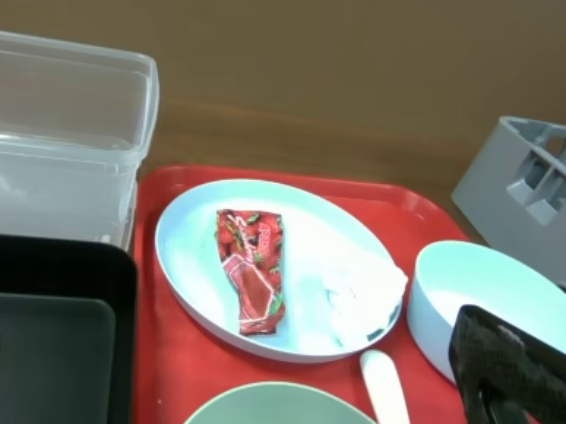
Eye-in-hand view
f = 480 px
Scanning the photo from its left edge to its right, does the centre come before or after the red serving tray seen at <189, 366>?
after
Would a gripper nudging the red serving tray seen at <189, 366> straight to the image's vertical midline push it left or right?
right
